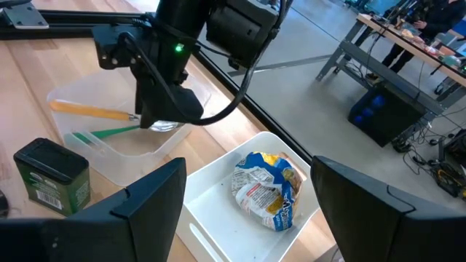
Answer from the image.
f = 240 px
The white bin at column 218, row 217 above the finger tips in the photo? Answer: Nope.
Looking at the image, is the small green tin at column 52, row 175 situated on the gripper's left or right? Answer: Looks like left.
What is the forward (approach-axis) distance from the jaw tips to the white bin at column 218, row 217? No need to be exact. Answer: Around 7 in forward.
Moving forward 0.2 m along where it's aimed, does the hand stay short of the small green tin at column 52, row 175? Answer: Nope.
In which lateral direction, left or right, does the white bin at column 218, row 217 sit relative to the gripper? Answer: Left, no doubt.
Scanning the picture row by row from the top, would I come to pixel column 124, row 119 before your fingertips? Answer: Yep.
